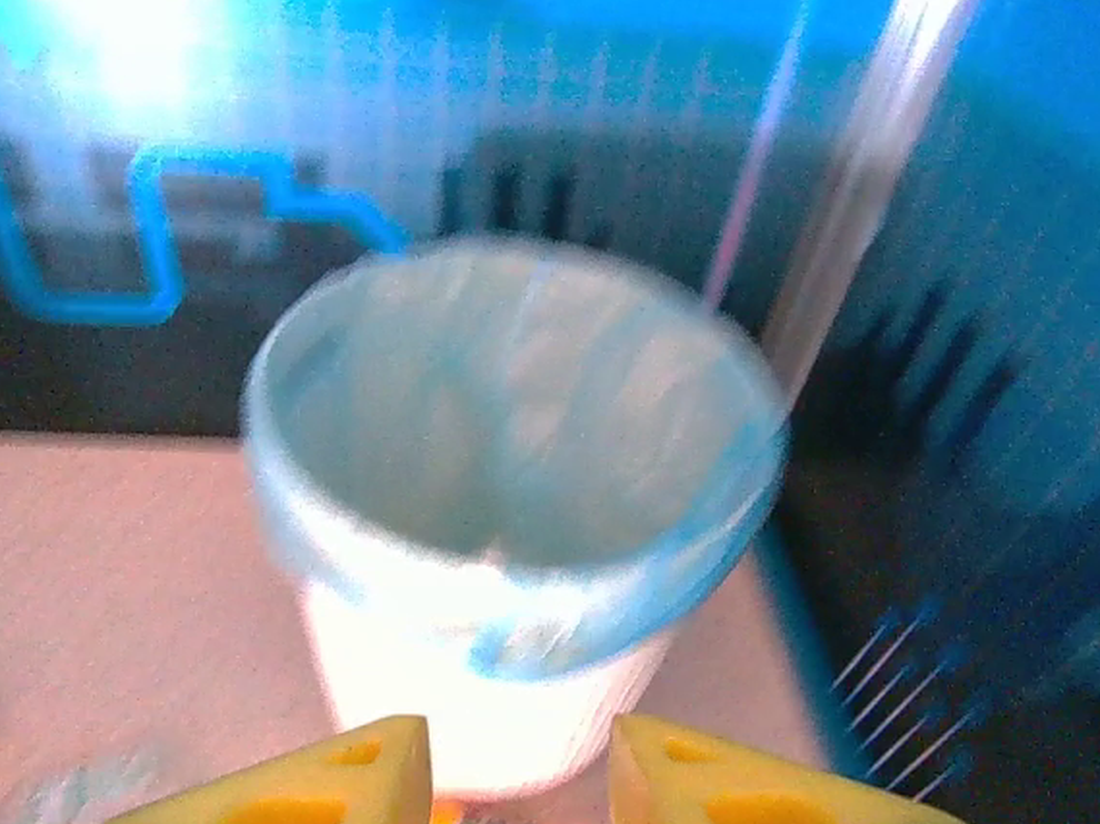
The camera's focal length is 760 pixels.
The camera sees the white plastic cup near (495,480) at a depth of 20.8 inches.
